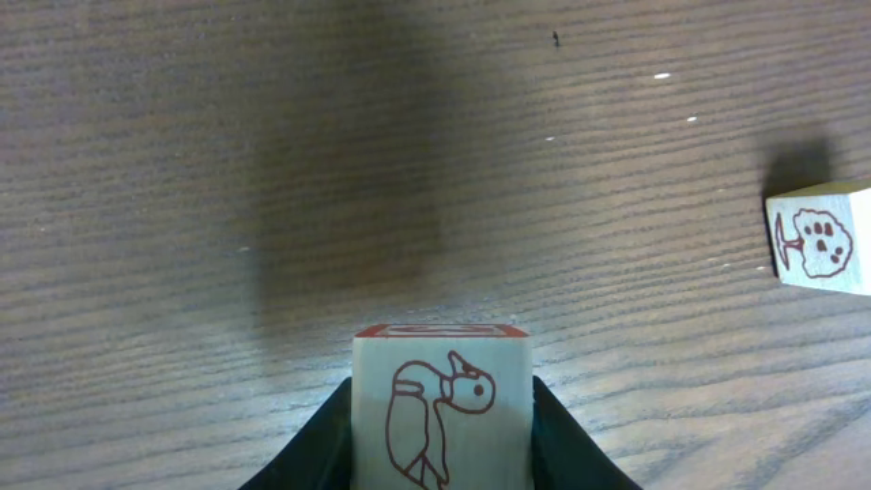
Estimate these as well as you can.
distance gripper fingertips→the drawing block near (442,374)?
About 23 millimetres straight-line.
